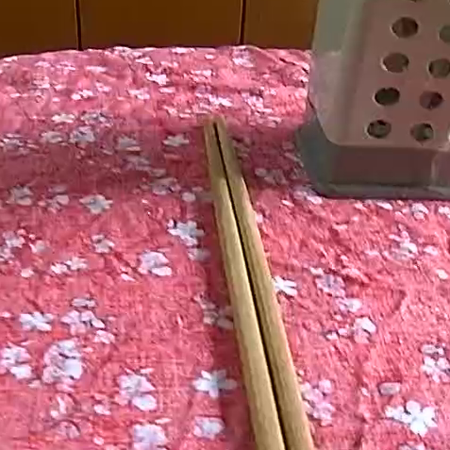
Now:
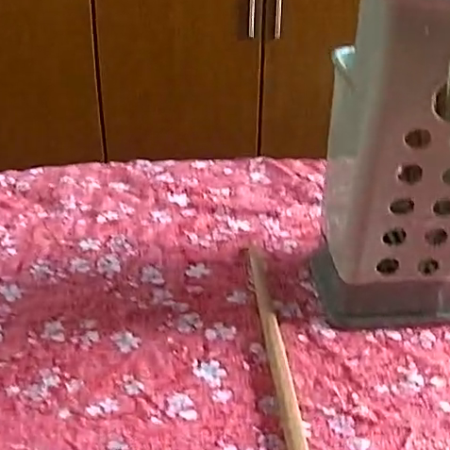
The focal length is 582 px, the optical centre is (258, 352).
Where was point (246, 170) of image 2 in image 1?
[229, 55]
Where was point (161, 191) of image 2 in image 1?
[140, 72]
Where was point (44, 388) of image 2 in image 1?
[7, 249]
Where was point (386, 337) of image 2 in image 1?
[376, 206]
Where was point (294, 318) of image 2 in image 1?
[278, 184]
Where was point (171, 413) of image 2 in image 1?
[143, 270]
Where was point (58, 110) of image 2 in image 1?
[35, 34]
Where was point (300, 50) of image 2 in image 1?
out of view
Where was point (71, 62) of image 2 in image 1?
out of view
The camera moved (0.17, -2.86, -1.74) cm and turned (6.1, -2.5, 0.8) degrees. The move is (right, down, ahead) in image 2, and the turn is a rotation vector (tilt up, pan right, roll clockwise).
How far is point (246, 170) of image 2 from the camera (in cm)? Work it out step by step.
Same point in image 1: (229, 55)
Lens distortion: too large to triangulate
Estimated depth: about 34.7 cm
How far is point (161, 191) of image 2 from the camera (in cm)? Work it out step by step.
Same point in image 1: (140, 72)
Lens distortion: too large to triangulate
Estimated depth: about 32.0 cm
